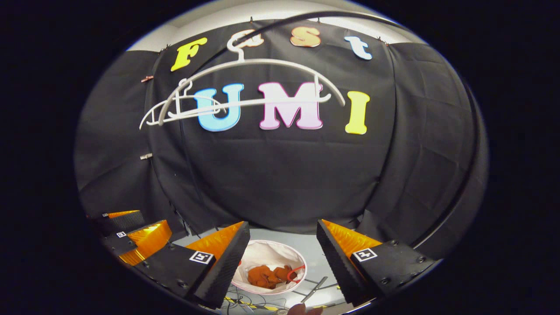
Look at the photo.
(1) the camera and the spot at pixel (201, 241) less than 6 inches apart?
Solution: yes
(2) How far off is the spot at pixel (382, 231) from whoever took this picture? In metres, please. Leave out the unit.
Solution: 0.849
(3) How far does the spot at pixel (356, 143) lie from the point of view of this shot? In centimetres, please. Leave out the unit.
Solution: 76.1
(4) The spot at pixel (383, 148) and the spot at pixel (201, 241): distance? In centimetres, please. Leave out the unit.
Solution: 104.9
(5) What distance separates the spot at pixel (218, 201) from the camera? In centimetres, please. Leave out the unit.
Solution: 94.5
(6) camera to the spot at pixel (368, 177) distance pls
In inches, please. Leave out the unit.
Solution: 33.9
